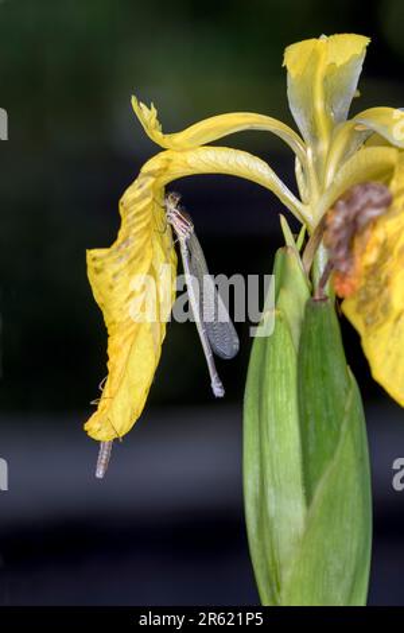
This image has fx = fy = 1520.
Query: What's the camera depth reading for the yellow petal seen at (150,263)?
Result: 246 millimetres
Query: Tell me the distance from the viewpoint to the green iris bud sheath seen at (306,454).
Result: 227 millimetres
Query: Guess how far the surface at (296,303) is from the lens.
Result: 229 millimetres
Query: Looking at this photo, what's the depth of the surface at (264,442)?
Result: 231 millimetres
Query: At what distance from the camera does the surface at (395,124) appear?
Result: 230 millimetres
Query: What is the depth value of the surface at (116,375)?
Result: 238 millimetres
